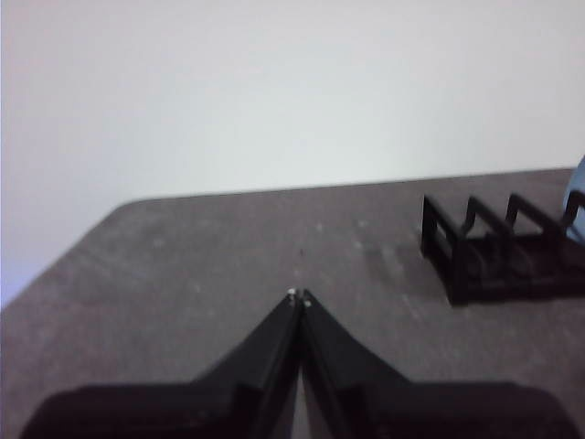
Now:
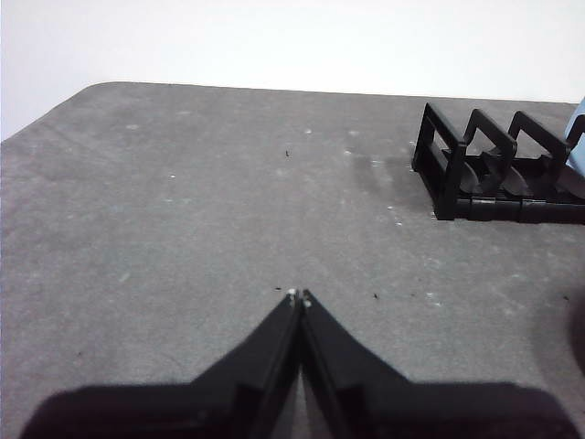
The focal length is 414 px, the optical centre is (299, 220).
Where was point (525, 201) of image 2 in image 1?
[533, 280]
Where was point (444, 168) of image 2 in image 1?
[449, 257]
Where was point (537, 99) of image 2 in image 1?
[535, 168]
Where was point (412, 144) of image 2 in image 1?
[419, 229]
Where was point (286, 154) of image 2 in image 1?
[301, 253]
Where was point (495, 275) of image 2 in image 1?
[515, 361]
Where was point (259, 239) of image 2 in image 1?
hidden
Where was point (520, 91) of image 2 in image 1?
[517, 163]
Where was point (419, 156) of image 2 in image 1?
[425, 244]
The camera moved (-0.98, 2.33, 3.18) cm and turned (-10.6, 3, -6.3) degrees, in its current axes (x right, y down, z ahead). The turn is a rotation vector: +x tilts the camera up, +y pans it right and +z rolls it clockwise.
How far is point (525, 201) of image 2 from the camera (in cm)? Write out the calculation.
Match in image 1: (533, 280)
Lens distortion: small
Corrected for the turn = (533, 280) rotated by (10.6, -3, 6.3) degrees = (499, 226)
Shift in x = 499 - 525 = -26 px
Pixels from centre = 499 - 299 = 200 px
Depth = (focal length · move right - pixels from centre · move ahead) / shift = (414 · (-0.98) - 200 · 3.18) / (-26) = (-405.72 - 636) / (-26) = -1041.72 / (-26) = 40.1 cm
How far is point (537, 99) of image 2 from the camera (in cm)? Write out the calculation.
Match in image 1: (535, 168)
Lens distortion: small
Corrected for the turn = (535, 168) rotated by (10.6, -3, 6.3) degrees = (523, 116)
Shift in y = 116 - 99 = 17 px
Pixels from centre = 116 - 220 = -104 px
Depth = (focal length · move down - pixels from centre · move ahead) / shift = (414 · 2.33 - (-104) · 3.18) / 17 = (964.62 - (-330.72)) / 17 = 1295.34 / 17 = 76.2 cm
